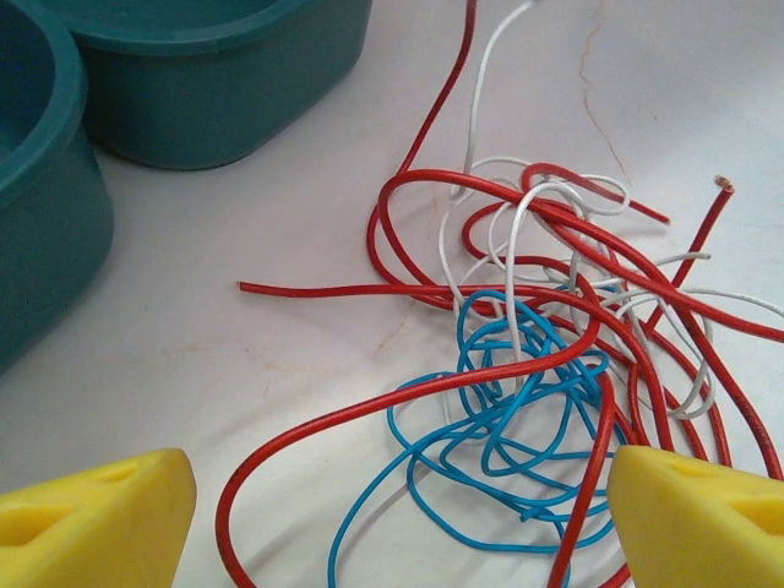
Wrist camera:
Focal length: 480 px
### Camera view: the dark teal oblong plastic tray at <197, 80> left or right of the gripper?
Left

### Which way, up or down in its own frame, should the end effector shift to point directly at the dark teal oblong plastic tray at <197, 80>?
Up

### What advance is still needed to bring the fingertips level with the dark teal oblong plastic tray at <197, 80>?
Approximately 0.093 m

